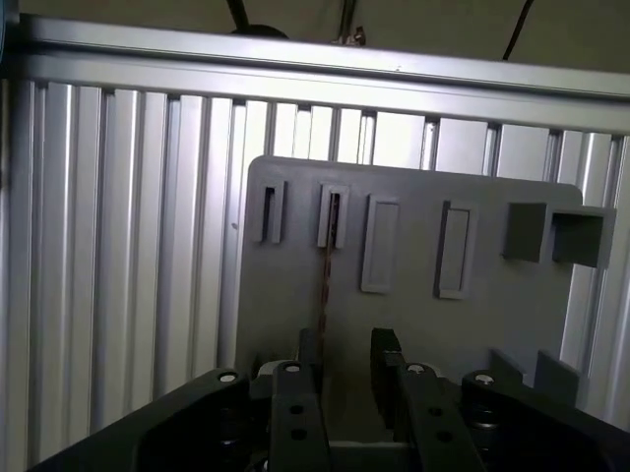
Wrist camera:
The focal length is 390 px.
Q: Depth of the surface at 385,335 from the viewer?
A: 14.7 centimeters
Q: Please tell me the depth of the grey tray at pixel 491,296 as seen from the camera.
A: 24.2 centimeters
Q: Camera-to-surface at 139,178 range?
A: 23.9 centimeters
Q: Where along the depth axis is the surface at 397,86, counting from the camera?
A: 23.8 centimeters
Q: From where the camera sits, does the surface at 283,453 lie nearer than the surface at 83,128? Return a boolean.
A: true
